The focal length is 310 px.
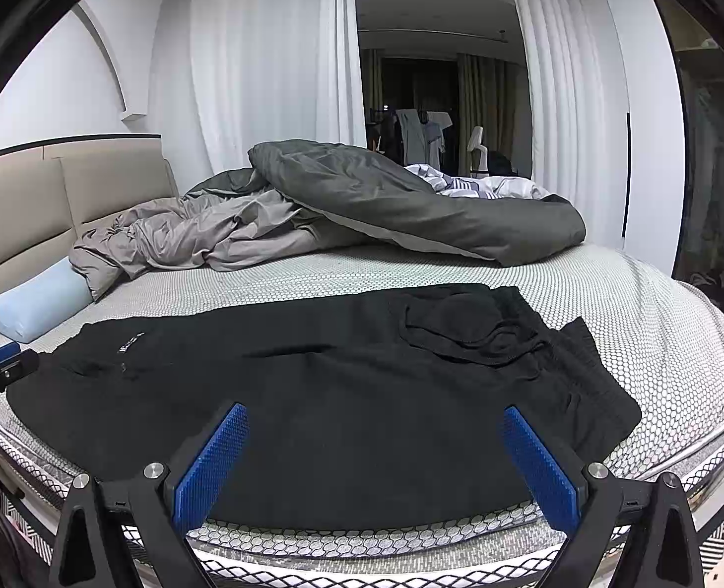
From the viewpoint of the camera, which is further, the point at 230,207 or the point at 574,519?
the point at 230,207

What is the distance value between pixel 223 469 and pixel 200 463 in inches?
0.62

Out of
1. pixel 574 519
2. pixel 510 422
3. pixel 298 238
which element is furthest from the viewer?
pixel 298 238

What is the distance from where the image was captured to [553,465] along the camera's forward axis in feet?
0.208

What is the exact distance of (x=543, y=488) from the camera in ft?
0.212

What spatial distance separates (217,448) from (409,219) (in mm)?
687

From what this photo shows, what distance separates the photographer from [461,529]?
16.6 centimetres

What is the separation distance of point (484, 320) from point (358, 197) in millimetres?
460

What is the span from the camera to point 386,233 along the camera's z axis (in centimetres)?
73.7

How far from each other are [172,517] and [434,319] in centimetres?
39.8

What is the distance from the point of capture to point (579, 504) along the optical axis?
0.048 meters

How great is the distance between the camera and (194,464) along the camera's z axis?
0.219 feet

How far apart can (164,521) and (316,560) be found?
7.94 inches

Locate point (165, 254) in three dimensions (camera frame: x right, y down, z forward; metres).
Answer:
(-0.641, -0.141, 0.849)

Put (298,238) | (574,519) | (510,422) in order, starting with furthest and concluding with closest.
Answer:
(298,238)
(510,422)
(574,519)

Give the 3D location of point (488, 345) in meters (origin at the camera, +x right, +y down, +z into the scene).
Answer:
(0.152, 0.060, 0.342)

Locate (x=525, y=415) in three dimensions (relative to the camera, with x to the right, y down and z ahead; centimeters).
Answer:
(5.9, 4.3, 9.2)

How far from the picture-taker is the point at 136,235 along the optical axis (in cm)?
83.6

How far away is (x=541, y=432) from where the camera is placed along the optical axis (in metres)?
0.080

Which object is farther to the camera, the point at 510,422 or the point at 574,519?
the point at 510,422

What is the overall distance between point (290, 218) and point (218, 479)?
0.807 meters

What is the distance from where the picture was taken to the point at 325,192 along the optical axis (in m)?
0.745
